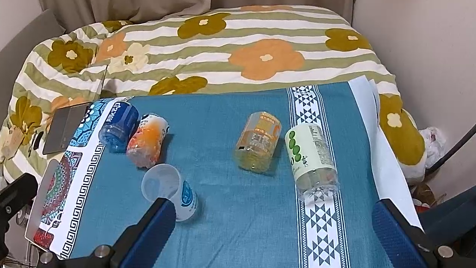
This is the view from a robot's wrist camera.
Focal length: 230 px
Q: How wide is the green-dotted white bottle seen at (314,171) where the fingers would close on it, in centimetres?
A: 6 centimetres.
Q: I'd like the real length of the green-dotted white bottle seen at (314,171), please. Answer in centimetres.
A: 10 centimetres.
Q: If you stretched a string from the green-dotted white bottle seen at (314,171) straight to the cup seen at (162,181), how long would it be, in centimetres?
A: 21 centimetres.
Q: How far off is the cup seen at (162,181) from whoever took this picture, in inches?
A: 12 inches.
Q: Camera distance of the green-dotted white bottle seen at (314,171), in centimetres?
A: 30 centimetres.
